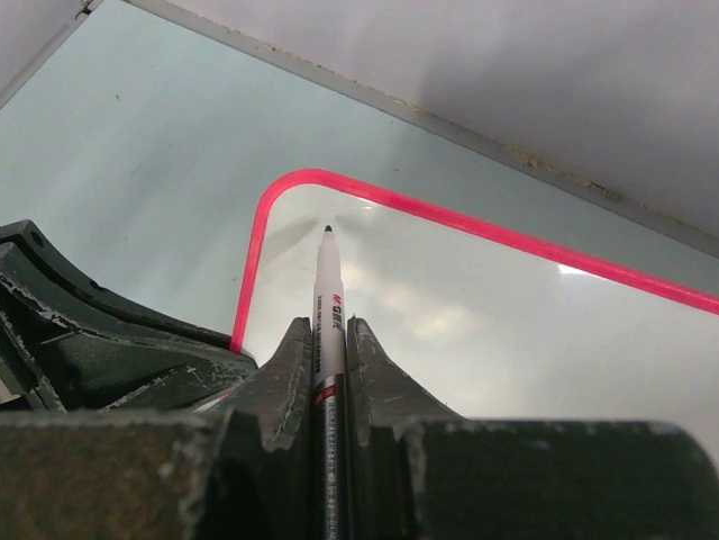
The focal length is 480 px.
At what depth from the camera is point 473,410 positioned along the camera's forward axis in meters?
0.23

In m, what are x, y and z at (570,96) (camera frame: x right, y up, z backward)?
(0.178, 0.147, -0.417)

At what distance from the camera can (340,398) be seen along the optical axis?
8.7cm

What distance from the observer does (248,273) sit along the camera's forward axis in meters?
0.22

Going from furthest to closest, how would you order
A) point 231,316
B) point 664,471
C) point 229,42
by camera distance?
point 229,42
point 231,316
point 664,471

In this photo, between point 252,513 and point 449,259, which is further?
point 449,259

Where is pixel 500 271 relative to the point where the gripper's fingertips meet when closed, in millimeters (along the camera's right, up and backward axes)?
(65, 17, -47)

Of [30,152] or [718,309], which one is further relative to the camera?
[30,152]

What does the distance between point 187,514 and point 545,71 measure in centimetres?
45.0

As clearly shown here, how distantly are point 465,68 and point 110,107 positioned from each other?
35.1cm

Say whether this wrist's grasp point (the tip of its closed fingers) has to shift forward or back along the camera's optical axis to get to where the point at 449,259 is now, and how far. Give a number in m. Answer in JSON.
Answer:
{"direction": "forward", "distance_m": 0.048}

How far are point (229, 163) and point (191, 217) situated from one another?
0.07m

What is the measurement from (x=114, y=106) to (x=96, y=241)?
5.93 inches

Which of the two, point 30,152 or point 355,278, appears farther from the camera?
point 30,152

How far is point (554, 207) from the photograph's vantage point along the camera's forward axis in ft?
1.53

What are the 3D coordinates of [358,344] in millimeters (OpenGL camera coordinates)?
(0, -18, -114)

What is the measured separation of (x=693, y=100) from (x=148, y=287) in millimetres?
458

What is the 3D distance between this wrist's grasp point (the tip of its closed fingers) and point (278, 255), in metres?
0.07

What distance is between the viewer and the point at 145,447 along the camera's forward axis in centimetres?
3.3

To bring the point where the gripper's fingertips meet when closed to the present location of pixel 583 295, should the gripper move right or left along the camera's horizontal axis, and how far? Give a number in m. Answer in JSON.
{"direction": "right", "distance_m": 0.097}

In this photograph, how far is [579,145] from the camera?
0.46m

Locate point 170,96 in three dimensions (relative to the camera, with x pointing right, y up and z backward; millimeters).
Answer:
(-195, 179, -486)

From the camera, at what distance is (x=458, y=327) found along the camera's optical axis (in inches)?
8.29

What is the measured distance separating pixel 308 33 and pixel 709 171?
38.9 centimetres

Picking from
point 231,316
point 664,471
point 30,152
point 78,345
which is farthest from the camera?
point 30,152

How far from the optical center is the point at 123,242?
426 mm

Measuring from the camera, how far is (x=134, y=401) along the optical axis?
20.0 centimetres
